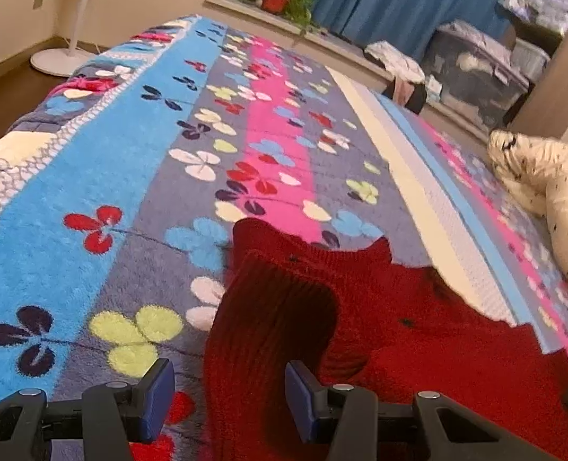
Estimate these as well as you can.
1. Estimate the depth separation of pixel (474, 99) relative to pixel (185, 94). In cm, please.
149.4
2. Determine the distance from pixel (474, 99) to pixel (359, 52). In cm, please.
75.2
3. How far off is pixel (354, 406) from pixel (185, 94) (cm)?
65.8
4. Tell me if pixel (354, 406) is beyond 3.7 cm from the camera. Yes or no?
Yes
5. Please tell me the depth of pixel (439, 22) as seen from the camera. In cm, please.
233.1
